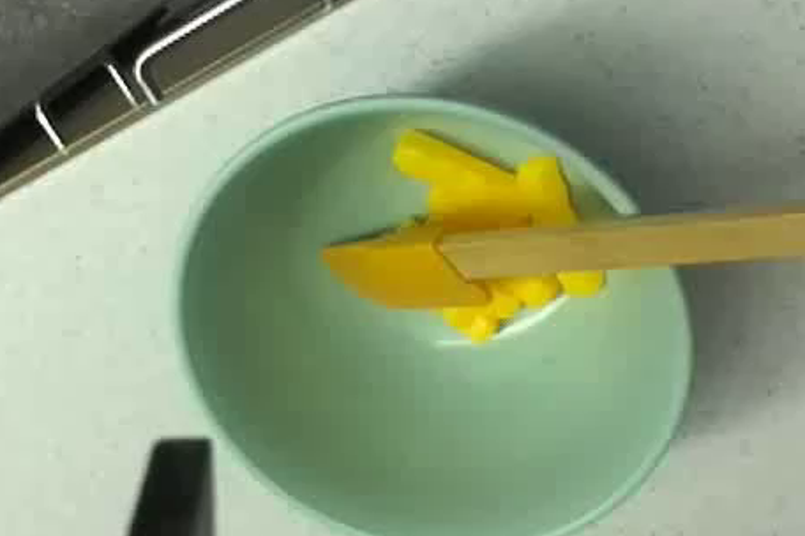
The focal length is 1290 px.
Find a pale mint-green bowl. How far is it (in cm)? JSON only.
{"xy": [454, 446], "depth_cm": 44.8}
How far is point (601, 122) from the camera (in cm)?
45.3
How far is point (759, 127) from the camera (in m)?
0.44
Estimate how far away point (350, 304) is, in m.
0.46
